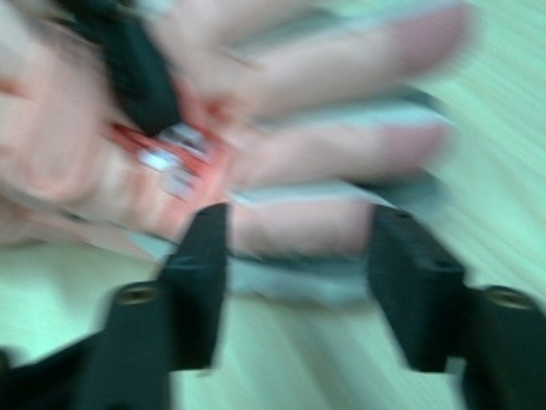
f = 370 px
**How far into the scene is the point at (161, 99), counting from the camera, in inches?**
I'd estimate 5.4 in.

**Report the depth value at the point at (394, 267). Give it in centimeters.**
I'd estimate 8.6 cm.

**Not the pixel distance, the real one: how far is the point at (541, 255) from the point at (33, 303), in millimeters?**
I'd say 209 mm.

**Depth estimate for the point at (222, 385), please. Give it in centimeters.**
13.3 cm.

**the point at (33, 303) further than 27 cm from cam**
No

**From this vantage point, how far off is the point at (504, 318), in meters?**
Looks like 0.065 m.

